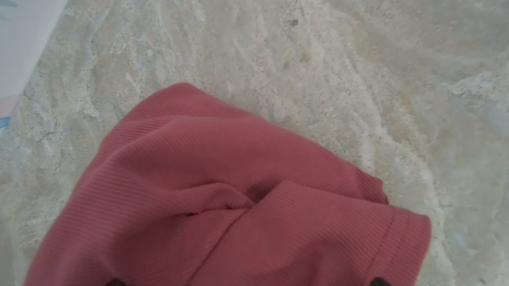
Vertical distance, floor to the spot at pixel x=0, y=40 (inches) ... 1.2
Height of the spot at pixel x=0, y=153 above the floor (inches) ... 0.0
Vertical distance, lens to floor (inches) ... 7.1
